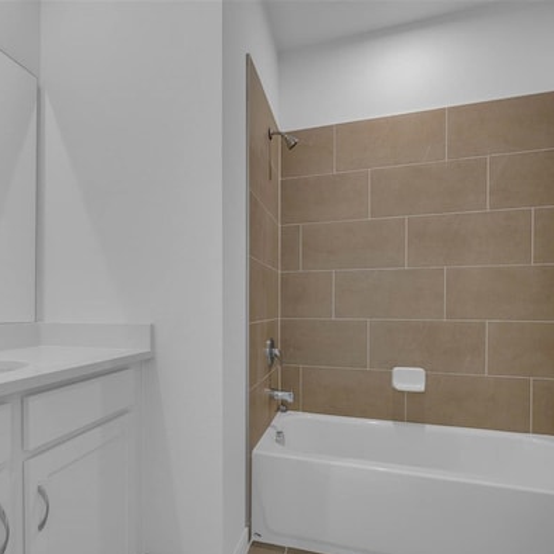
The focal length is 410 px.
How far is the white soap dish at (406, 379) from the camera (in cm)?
217.6
